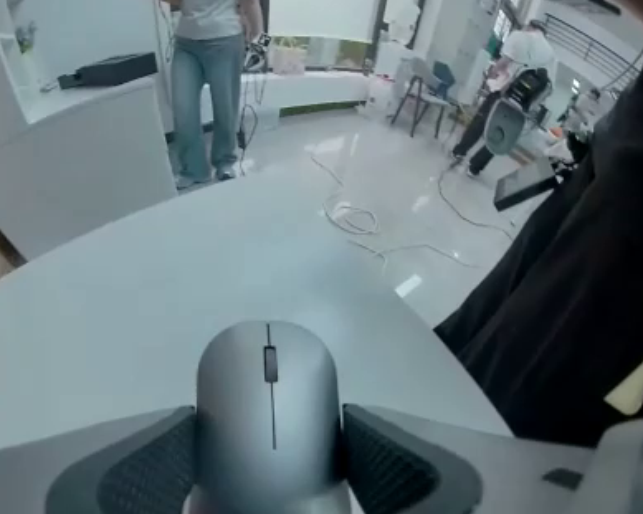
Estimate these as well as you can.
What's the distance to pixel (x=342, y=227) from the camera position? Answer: around 149.2 centimetres
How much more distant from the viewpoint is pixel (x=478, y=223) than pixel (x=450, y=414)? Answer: around 176.4 centimetres
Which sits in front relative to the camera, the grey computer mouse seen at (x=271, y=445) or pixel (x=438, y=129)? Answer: the grey computer mouse seen at (x=271, y=445)
